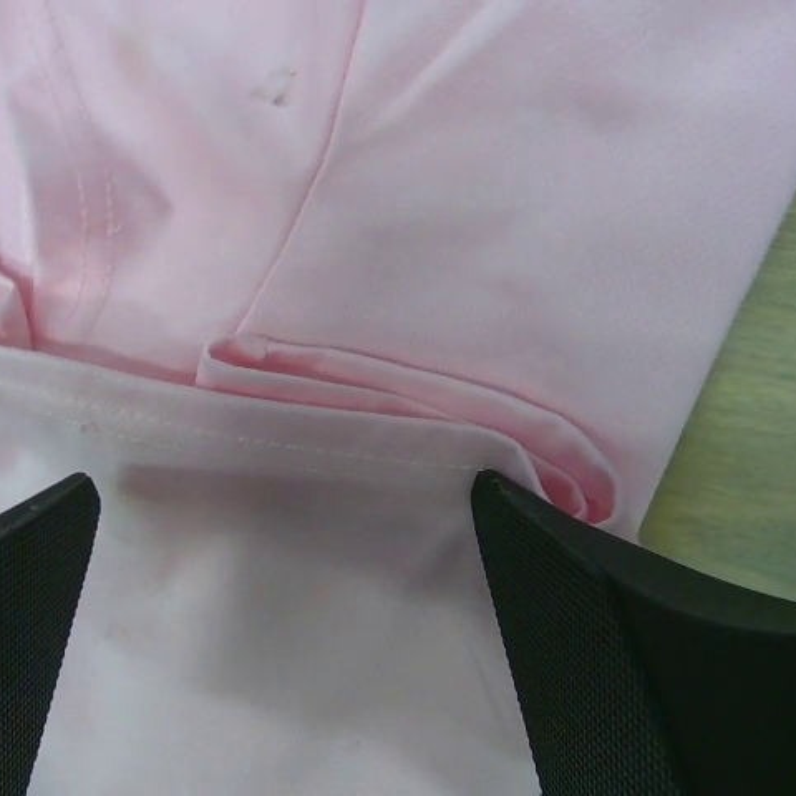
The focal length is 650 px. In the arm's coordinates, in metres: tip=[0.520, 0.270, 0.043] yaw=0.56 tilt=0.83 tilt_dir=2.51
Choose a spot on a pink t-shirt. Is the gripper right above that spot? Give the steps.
Pink t-shirt: at (279, 266)
Where the gripper would land: (297, 478)
Error right in the image: about -0.005 m
Error up in the image: about 0.050 m
Image right, in the arm's axes = (cos(yaw), sin(yaw)) = (cos(0.56), sin(0.56)) = (0.847, 0.531)
Image up, in the arm's axes = (-sin(yaw), cos(yaw)) = (-0.531, 0.847)
Move = error right * image right + error up * image up = -0.005 * (0.847, 0.531) + 0.050 * (-0.531, 0.847) = (-0.031, 0.040) m
Goal = tip + move = (0.520, 0.270) + (-0.031, 0.040) = (0.489, 0.310) m
Distance to move = sqrt((-0.031)^2 + 0.040^2) = 0.051 m
Lined up (within 0.02 m)? 0.051 >= 0.02, so no
